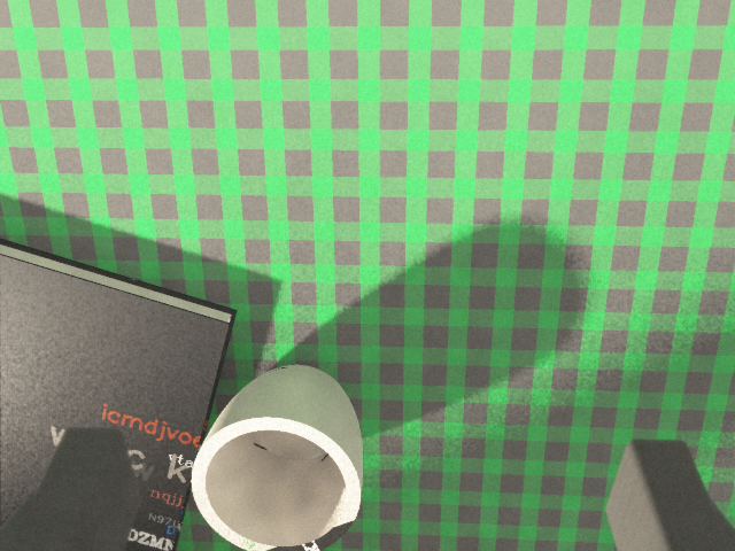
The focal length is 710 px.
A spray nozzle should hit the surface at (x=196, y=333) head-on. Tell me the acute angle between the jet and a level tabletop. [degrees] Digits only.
90

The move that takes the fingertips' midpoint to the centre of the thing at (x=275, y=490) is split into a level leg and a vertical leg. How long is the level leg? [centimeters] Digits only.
10.5

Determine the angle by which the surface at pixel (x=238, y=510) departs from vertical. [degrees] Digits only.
2

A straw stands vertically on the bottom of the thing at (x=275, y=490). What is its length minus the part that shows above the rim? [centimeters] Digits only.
4.2

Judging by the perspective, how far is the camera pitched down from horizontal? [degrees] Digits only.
68

